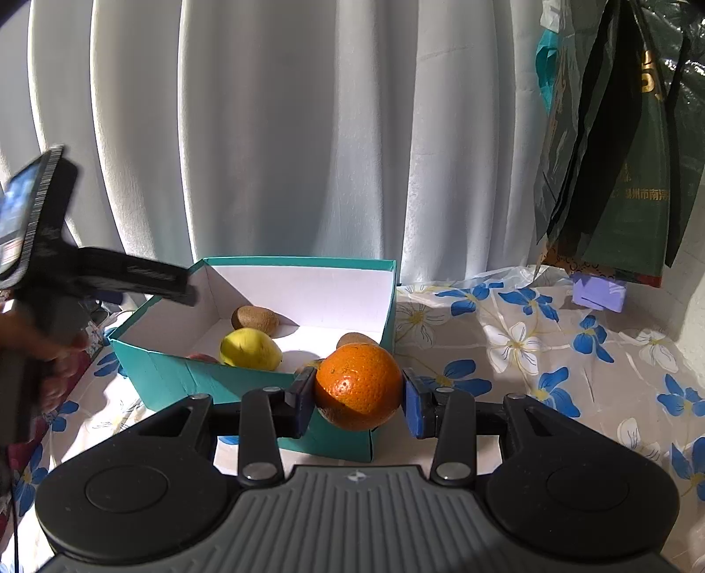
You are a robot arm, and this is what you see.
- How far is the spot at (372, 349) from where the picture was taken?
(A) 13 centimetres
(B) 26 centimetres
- A
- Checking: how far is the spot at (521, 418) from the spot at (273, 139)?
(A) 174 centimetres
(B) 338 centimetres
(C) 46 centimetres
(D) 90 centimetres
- C
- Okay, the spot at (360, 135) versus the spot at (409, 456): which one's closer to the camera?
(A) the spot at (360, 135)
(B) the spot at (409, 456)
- B
